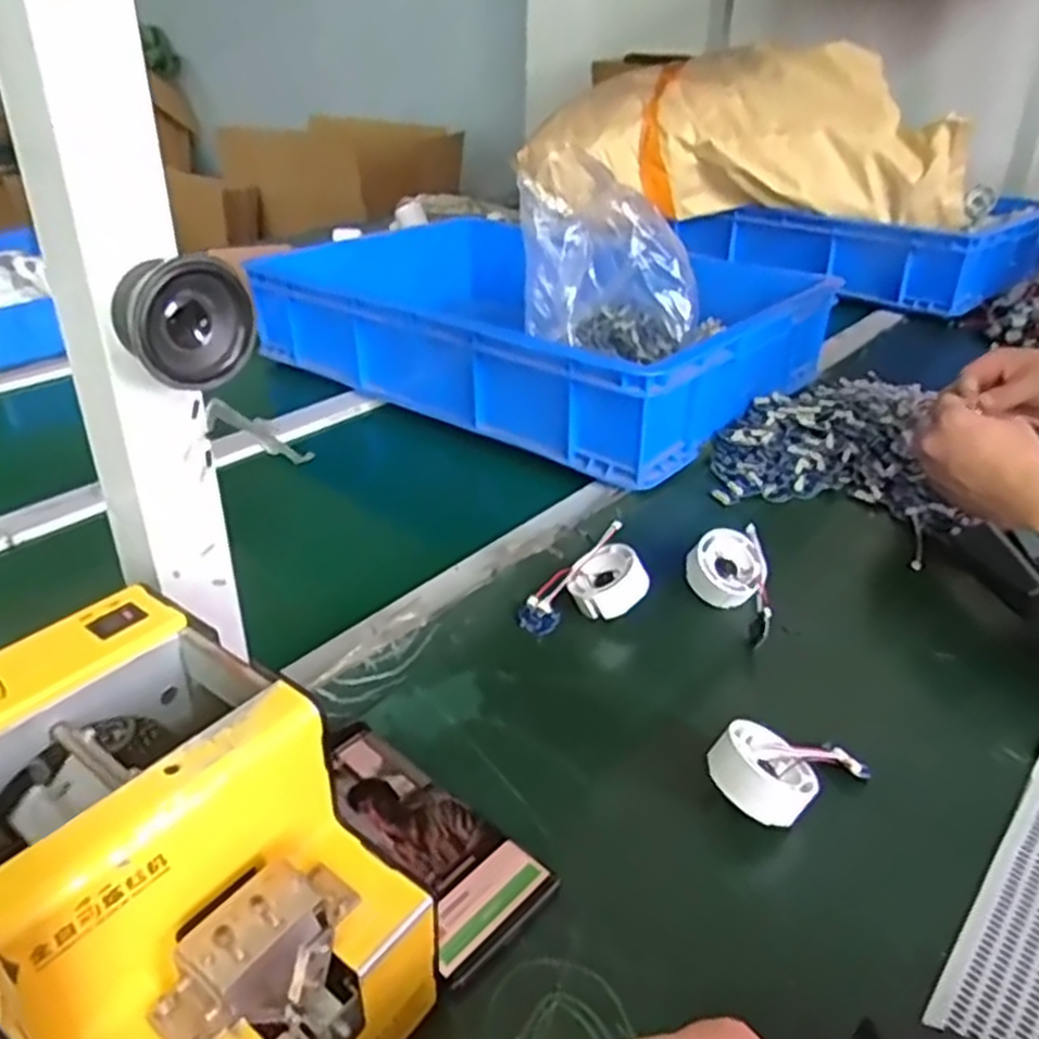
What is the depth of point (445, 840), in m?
0.420
